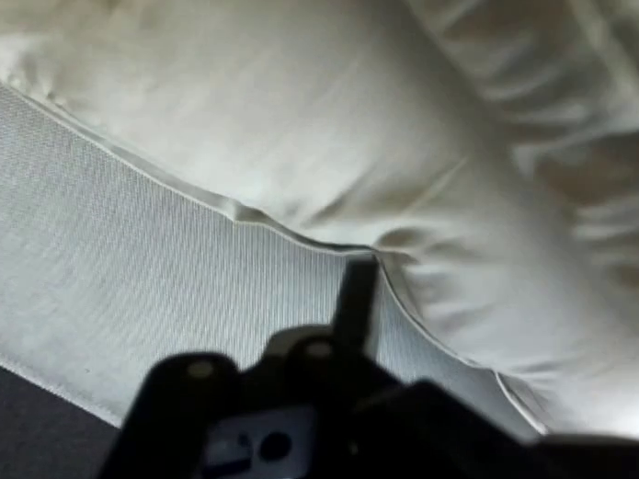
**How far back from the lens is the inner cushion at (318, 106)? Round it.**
21 centimeters.

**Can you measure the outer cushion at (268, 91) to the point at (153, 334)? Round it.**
20 centimeters.

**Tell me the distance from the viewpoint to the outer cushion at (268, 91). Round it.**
21 centimeters.

